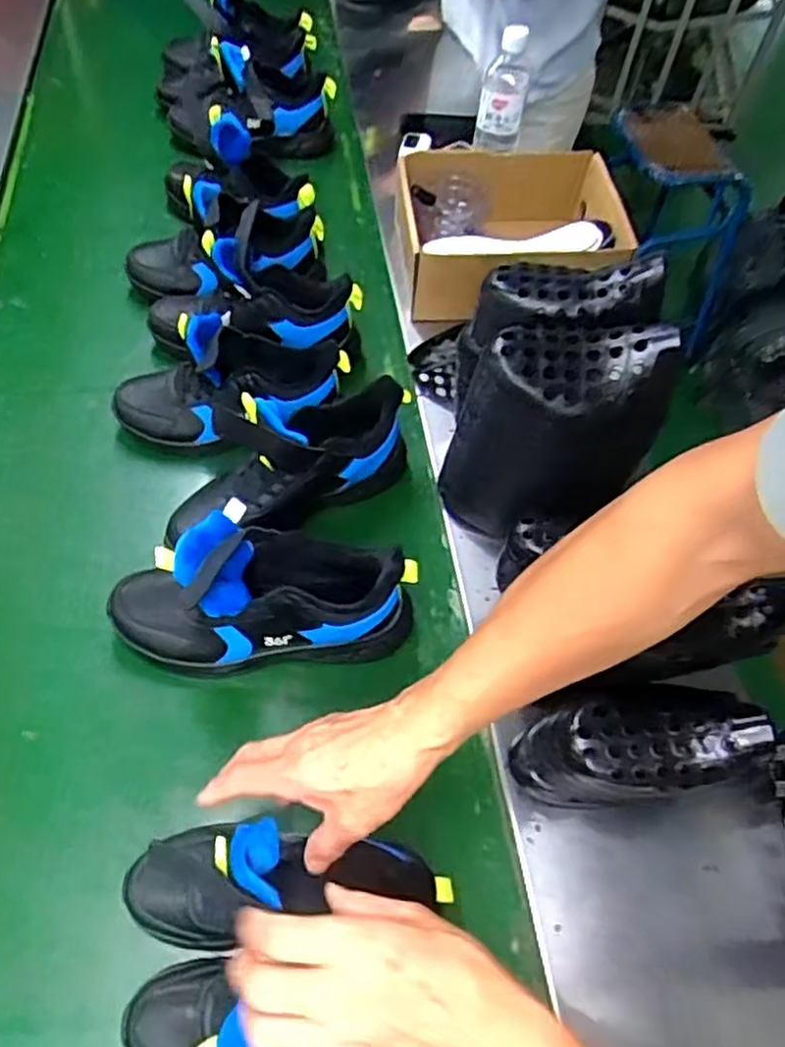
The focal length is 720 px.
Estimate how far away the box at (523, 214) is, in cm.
92.3
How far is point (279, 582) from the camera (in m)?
0.612
